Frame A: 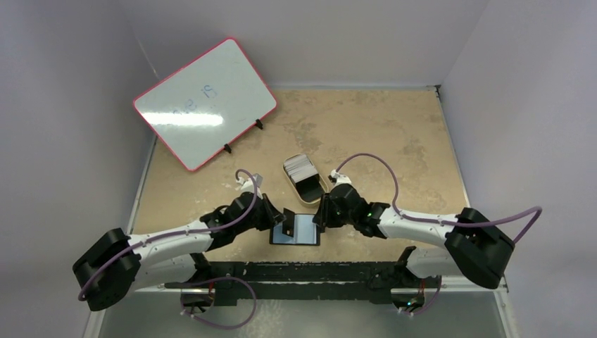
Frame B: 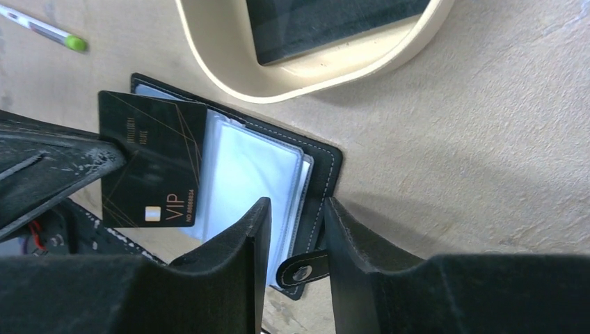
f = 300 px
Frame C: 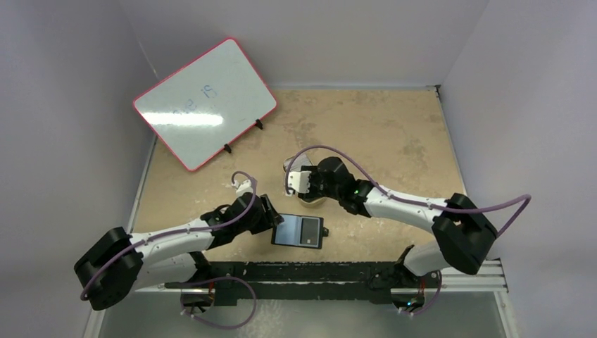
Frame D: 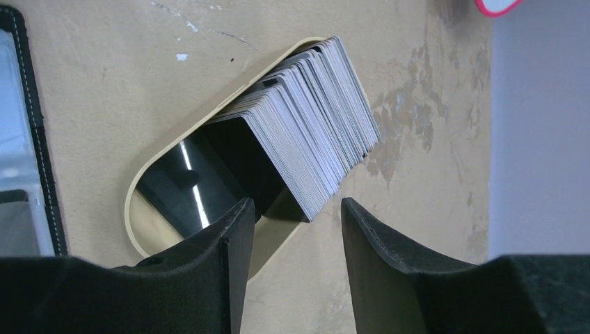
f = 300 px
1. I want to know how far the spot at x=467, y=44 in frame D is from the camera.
Looks like 41.3 centimeters.
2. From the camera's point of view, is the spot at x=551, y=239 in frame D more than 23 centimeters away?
Yes
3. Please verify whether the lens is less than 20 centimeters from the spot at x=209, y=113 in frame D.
Yes
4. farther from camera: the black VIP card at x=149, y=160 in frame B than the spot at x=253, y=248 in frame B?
Yes
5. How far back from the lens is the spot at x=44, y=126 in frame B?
Estimated at 15.1 centimeters.
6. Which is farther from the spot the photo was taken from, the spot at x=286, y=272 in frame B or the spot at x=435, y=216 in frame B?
the spot at x=286, y=272 in frame B
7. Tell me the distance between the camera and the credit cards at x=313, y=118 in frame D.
Roughly 19.3 centimeters from the viewpoint.
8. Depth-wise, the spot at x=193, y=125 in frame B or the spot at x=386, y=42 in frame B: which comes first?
It looks like the spot at x=386, y=42 in frame B is nearer.
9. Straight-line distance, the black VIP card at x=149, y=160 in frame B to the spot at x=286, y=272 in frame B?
That's roughly 10.2 centimeters.
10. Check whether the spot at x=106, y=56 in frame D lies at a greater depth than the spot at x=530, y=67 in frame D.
No
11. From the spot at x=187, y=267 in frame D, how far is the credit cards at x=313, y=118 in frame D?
~14.2 centimeters
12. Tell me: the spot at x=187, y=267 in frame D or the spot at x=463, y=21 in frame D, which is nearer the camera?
The spot at x=187, y=267 in frame D.
